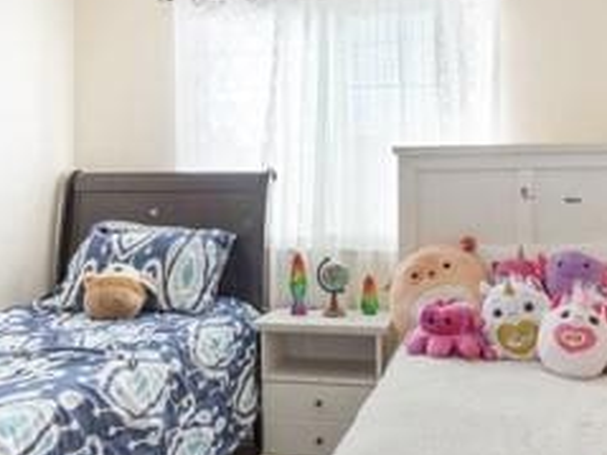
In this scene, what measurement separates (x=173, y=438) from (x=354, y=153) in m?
1.50

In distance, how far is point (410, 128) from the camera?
124 inches

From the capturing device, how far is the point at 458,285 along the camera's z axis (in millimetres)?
2632

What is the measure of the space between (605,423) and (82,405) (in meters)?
1.31

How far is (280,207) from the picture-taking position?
334 centimetres

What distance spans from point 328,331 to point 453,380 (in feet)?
3.23

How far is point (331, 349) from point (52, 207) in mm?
1557

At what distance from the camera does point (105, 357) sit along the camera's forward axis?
225cm

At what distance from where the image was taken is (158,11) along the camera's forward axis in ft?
11.4

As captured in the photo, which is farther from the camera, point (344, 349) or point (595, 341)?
point (344, 349)

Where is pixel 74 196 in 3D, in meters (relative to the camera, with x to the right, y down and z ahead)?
(-1.16, -0.16, 3.53)

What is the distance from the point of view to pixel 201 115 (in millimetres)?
3409

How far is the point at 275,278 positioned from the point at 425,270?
91cm

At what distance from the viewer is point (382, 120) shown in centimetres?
318

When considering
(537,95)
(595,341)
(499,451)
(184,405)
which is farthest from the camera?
(537,95)

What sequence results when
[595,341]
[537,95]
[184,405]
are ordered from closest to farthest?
1. [595,341]
2. [184,405]
3. [537,95]

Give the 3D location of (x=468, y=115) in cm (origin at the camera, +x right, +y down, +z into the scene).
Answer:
(72, -50, 308)

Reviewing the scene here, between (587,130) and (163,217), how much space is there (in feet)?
6.46

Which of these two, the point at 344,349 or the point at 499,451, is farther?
the point at 344,349

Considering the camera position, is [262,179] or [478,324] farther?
[262,179]

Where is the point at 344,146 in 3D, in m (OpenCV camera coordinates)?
(0.18, -0.38, 3.23)

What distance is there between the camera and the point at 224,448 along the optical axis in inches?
106

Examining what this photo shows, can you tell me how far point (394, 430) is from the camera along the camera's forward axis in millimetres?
1582
